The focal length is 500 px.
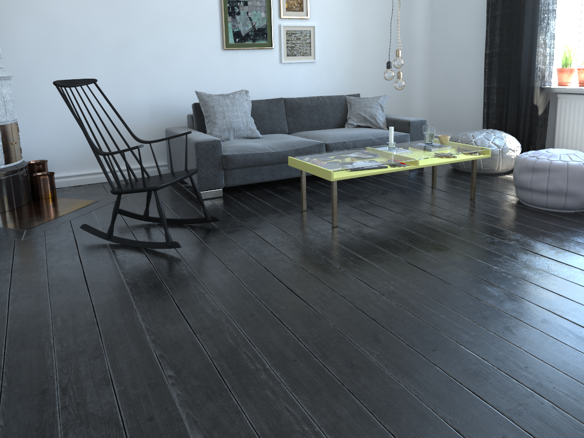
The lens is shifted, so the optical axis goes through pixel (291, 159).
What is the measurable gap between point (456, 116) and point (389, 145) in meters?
2.57

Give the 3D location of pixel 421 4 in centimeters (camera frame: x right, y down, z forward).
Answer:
(159, -190, 616)

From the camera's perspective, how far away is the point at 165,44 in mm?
4841

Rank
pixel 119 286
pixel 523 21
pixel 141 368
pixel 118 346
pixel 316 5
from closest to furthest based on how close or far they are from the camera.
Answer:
1. pixel 141 368
2. pixel 118 346
3. pixel 119 286
4. pixel 523 21
5. pixel 316 5

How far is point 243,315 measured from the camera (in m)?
2.18

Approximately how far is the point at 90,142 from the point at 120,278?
893mm

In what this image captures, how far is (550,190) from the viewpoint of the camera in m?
3.48

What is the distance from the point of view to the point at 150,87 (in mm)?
4843

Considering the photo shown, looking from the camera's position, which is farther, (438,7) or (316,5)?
(438,7)

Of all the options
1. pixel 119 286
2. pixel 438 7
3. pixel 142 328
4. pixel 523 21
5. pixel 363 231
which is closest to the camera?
pixel 142 328

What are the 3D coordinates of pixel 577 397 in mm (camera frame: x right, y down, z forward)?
(912, 763, 1605)

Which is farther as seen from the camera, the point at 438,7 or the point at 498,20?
the point at 438,7

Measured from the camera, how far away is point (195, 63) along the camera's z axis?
500cm

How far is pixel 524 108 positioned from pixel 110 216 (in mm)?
4008

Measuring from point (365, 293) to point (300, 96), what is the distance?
351cm

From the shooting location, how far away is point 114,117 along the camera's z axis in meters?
4.73

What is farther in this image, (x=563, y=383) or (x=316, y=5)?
(x=316, y=5)

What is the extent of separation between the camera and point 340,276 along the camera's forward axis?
2.55 meters

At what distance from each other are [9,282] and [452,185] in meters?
3.34

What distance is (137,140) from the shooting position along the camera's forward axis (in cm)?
340

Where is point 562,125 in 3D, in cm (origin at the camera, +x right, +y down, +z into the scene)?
(263, -32, 487)

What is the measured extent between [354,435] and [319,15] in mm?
4729

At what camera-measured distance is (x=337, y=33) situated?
569 cm
